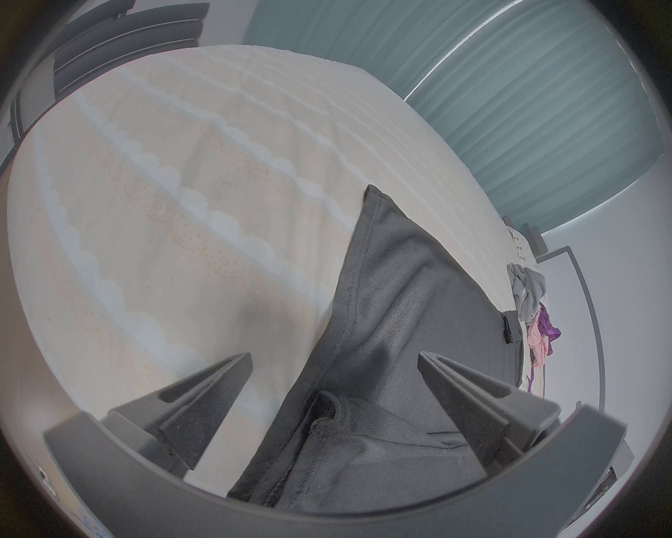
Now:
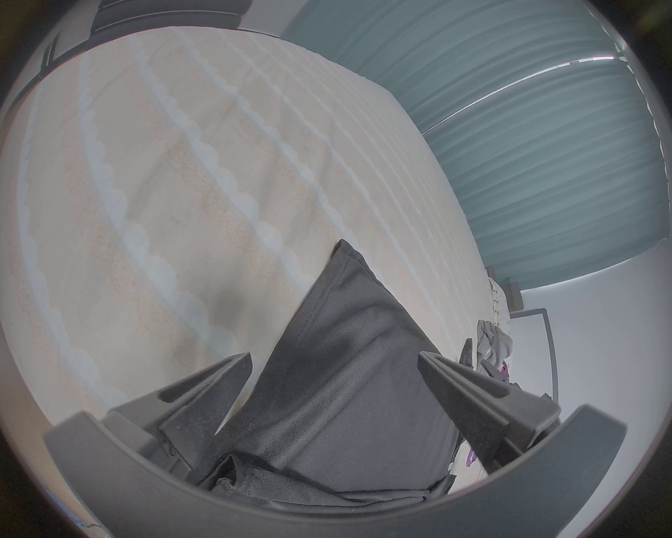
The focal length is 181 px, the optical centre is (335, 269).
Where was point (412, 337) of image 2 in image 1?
[452, 270]
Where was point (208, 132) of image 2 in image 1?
[231, 119]
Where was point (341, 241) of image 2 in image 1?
[369, 185]
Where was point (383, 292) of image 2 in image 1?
[416, 227]
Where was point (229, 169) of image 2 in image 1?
[260, 142]
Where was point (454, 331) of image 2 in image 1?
[487, 270]
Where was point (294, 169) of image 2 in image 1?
[311, 138]
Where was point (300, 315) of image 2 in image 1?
[354, 247]
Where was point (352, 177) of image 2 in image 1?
[359, 140]
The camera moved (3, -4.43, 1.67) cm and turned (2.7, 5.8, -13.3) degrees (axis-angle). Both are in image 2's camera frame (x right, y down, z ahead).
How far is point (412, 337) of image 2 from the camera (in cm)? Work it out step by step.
Match in image 1: (452, 270)
Lens distortion: too large to triangulate
Depth: about 22.4 cm
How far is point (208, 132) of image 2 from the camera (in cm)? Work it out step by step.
Match in image 1: (231, 119)
Lens distortion: too large to triangulate
Depth: about 11.3 cm
